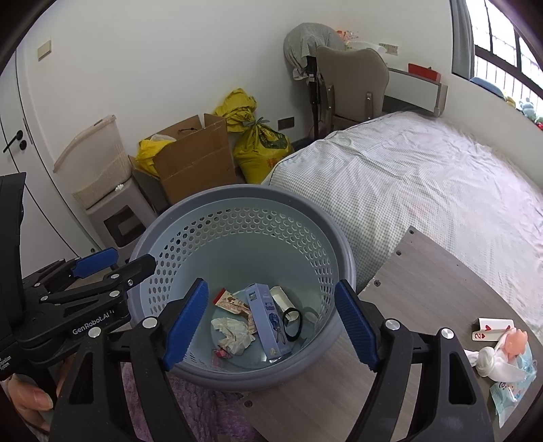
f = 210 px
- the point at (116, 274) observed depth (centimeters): 11.3
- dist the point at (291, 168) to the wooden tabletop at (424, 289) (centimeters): 44.3
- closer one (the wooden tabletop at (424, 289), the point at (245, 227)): wooden tabletop at (424, 289)
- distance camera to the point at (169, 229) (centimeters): 27.1
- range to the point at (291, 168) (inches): 21.5
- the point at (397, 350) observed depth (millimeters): 57
